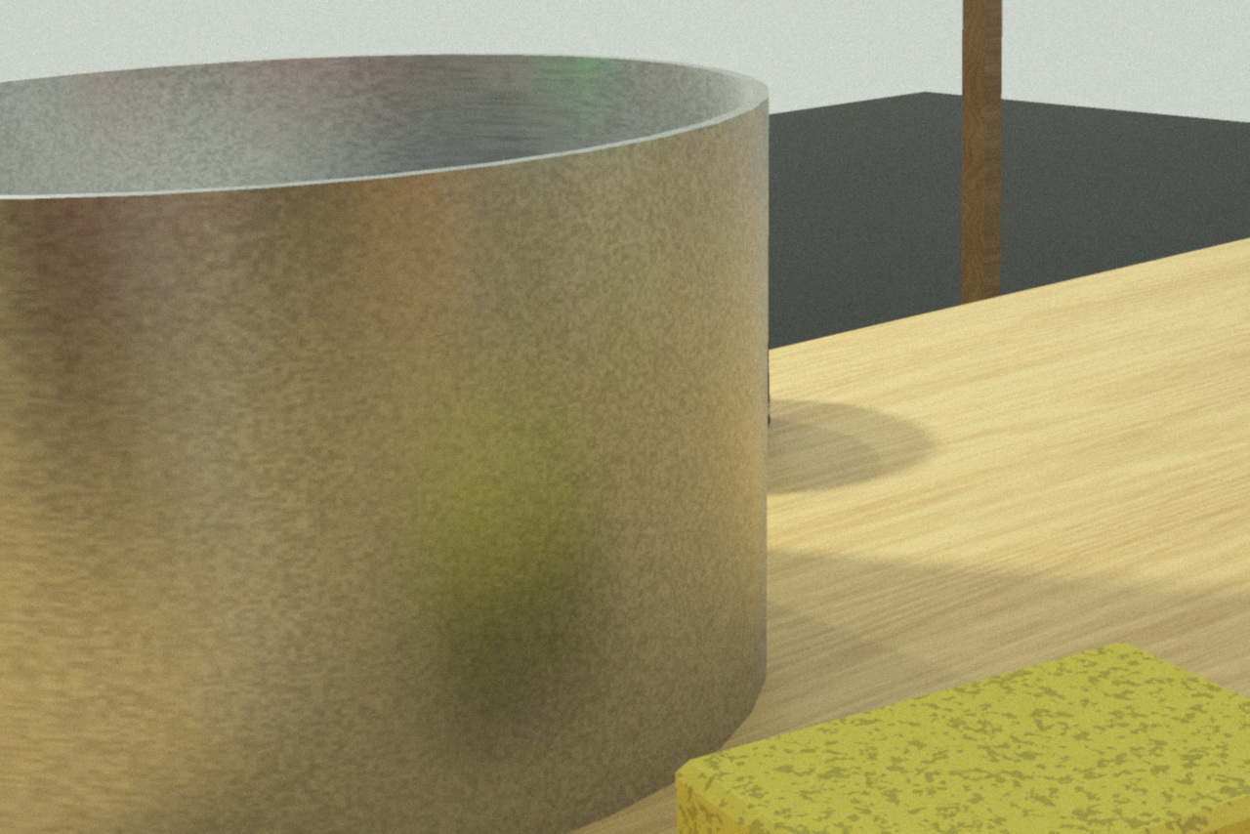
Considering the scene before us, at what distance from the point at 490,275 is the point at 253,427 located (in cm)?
4.3

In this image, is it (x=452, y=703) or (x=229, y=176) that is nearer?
(x=452, y=703)

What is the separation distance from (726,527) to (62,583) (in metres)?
0.118

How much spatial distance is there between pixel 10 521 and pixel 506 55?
200 millimetres

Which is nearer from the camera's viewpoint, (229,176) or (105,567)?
(105,567)

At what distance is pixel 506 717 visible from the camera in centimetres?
33.8

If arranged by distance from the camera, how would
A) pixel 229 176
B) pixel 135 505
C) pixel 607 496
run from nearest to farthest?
1. pixel 135 505
2. pixel 607 496
3. pixel 229 176

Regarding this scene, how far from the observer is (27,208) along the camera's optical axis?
30.1 cm

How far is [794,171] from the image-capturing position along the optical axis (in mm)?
5117

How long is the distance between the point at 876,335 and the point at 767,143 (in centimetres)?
31.2

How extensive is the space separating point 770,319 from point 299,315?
3.276 m

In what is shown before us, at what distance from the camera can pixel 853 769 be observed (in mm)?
292

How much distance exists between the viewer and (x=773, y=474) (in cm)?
54.3

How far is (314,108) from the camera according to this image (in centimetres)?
49.2

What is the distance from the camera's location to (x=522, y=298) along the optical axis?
1.055ft

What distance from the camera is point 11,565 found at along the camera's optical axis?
1.048 feet

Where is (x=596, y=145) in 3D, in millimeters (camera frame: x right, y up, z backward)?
(-7, 61, -468)

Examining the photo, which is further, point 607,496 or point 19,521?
point 607,496

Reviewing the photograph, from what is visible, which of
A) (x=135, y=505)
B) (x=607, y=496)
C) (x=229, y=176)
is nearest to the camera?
(x=135, y=505)

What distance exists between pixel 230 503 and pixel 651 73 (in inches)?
6.86

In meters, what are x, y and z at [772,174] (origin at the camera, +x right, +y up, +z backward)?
(0.363, 0.595, -5.087)

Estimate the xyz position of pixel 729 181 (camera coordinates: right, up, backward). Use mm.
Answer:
(18, 41, -357)

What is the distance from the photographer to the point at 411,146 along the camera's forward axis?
491 millimetres
